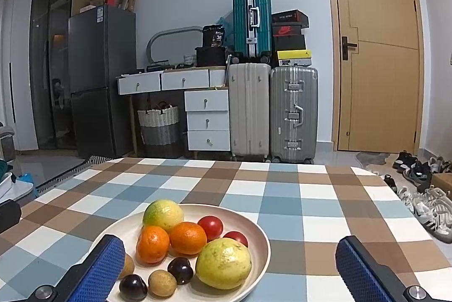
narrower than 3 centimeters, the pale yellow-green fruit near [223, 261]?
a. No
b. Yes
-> a.
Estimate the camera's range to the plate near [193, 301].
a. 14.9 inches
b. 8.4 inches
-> b.
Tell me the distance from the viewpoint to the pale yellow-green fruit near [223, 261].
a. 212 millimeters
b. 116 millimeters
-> a.
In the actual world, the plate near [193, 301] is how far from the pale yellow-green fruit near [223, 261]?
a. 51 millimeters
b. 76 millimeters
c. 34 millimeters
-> a.
